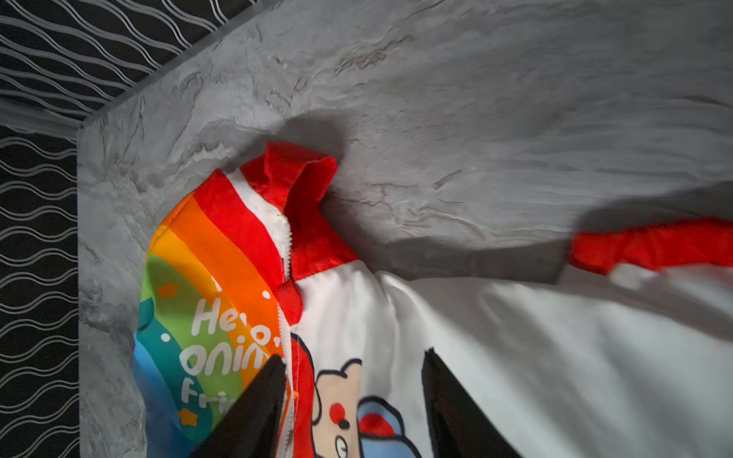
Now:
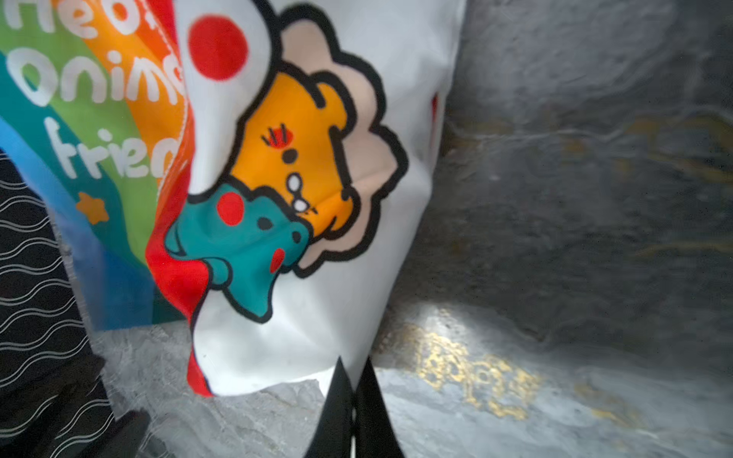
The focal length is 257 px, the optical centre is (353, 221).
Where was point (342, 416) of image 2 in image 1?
on the gripper
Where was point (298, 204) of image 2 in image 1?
out of view
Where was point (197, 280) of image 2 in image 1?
out of view
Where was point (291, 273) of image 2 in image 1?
out of view
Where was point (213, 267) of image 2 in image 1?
out of view
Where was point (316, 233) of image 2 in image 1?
out of view
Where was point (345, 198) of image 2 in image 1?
out of view
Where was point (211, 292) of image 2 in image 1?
out of view
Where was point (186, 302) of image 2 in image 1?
out of view
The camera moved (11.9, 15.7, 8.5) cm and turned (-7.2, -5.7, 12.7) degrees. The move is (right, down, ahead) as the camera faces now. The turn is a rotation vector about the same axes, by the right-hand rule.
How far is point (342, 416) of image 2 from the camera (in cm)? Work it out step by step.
Match in image 1: it moves with the camera, so can't triangulate
Depth by eye ≈ 6.5 cm
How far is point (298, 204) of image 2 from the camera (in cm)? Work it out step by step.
Match in image 1: out of view, so can't triangulate
Depth by eye ≈ 9.6 cm
